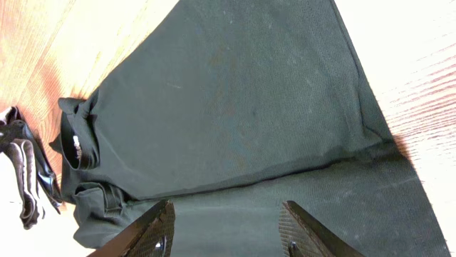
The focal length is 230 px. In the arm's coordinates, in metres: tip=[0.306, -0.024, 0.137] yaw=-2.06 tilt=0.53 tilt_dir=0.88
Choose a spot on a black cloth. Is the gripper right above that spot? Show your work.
Black cloth: at (230, 124)
Spot straight below the gripper: (305, 121)
Gap right in the image ≈ -0.080 m
Gap up in the image ≈ -0.016 m
Image right, in the arm's axes = (cos(yaw), sin(yaw)) = (cos(-2.06), sin(-2.06)) = (-0.470, -0.883)
Image up, in the arm's axes = (-sin(yaw), cos(yaw)) = (0.883, -0.470)
Move = gap right × image right + gap up × image up = -0.080 × (-0.470, -0.883) + (-0.016) × (0.883, -0.470) = (0.023, 0.078) m
Target = tip + move = (0.306, -0.024) + (0.023, 0.078) = (0.329, 0.054) m
Distance to move = √(0.023² + 0.078²) = 0.081 m
Lined up (within 0.02 m)? 0.081 ≥ 0.02, so no
